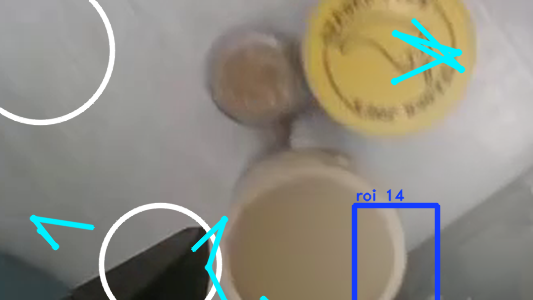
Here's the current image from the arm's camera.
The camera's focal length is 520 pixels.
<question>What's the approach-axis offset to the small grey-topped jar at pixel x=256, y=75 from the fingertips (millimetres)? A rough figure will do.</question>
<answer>The small grey-topped jar at pixel x=256, y=75 is 102 millimetres ahead.</answer>
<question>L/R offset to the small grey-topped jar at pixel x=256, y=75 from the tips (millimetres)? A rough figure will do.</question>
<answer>Best guess: 36 millimetres left.</answer>
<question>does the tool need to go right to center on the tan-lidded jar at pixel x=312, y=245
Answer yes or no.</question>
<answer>No.</answer>
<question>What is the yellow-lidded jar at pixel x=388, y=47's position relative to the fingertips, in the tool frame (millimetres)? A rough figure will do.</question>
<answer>That's 7 millimetres right, 34 millimetres up and 50 millimetres forward.</answer>
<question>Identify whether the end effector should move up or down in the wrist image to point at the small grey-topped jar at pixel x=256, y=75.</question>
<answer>In the picture, up.</answer>
